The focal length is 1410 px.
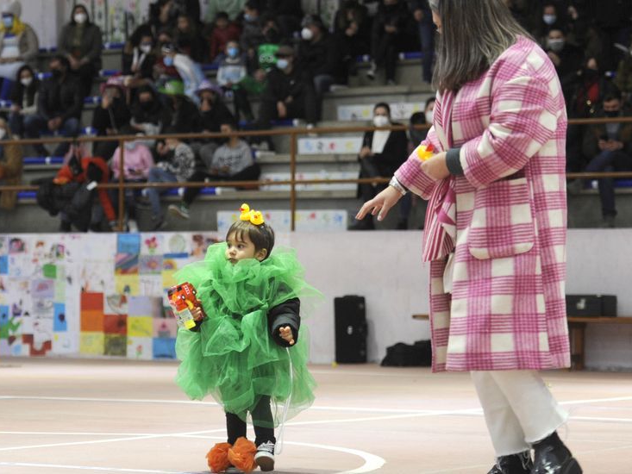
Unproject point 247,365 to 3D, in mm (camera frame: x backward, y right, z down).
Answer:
(-6142, -297, 562)

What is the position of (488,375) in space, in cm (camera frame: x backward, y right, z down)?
(-465, 57, 46)

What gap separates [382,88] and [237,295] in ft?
41.3

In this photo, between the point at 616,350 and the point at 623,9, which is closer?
the point at 616,350

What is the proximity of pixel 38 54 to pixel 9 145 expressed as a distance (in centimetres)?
458

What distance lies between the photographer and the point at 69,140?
17.9 m

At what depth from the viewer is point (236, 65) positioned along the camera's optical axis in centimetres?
2008

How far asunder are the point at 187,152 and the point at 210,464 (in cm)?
1189

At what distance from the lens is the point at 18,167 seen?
18912 mm

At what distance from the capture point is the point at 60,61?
68.8 feet

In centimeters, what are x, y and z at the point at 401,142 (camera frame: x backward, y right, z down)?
(-1629, 99, -109)

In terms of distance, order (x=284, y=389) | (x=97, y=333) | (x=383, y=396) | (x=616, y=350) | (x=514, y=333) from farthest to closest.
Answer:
(x=97, y=333) > (x=616, y=350) > (x=383, y=396) > (x=284, y=389) > (x=514, y=333)

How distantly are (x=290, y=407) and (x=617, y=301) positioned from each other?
885 centimetres

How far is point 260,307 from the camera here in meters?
6.28

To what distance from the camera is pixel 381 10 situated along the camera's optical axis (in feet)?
63.3

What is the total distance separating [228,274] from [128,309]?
10890mm

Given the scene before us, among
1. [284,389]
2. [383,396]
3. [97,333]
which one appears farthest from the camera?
[97,333]

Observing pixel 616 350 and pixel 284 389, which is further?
pixel 616 350

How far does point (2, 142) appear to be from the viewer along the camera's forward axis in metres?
18.1

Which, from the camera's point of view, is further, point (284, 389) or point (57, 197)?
point (57, 197)

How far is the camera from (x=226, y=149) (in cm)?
1757

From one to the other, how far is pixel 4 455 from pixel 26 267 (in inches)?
451

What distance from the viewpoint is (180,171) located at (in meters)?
17.6
